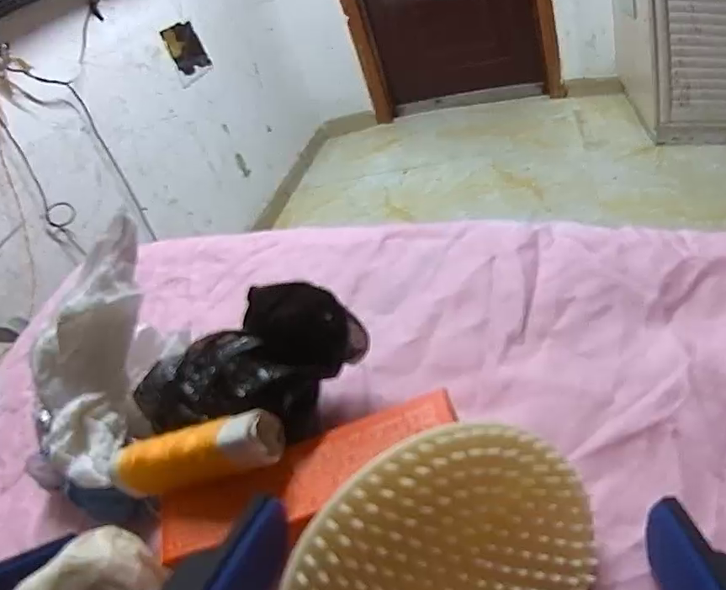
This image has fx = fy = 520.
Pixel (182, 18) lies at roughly 1511 millimeters from the camera.
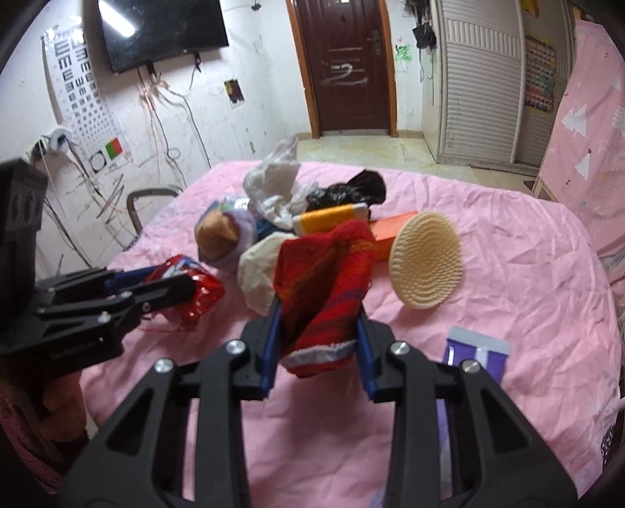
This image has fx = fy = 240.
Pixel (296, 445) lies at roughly 97 millimeters from the camera.
